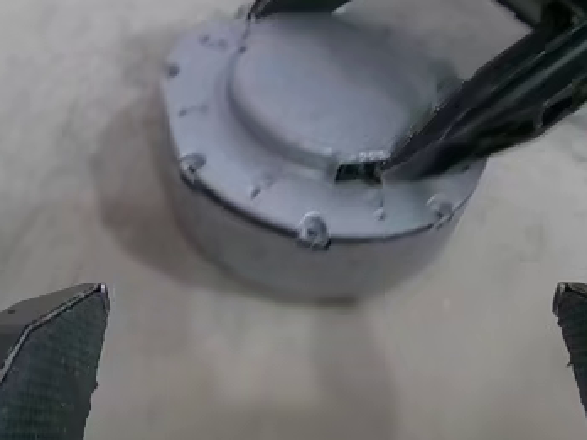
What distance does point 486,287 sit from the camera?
7.47 inches

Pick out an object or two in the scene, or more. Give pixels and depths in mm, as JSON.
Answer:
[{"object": "round grey motor housing", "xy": [292, 243], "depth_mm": 155}]

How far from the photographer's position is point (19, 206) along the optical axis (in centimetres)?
18.7

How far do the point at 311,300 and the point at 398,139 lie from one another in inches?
1.93

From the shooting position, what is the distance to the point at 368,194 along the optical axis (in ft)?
0.522

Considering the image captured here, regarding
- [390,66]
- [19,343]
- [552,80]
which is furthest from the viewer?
[390,66]

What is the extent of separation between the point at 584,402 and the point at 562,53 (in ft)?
0.292

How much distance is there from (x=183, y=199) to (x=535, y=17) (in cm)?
10.8

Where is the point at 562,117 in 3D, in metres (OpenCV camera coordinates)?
(0.065, -0.025, 0.162)

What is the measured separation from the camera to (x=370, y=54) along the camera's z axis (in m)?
0.185

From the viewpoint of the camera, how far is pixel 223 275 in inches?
7.12

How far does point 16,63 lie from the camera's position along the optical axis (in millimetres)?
225

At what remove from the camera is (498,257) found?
197 mm

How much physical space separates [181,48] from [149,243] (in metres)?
0.055

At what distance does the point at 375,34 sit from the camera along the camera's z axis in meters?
0.194

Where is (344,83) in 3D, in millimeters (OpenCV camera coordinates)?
(13, -35, 175)

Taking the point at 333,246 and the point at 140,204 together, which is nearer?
the point at 333,246

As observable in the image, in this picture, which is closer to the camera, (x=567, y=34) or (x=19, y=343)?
(x=19, y=343)
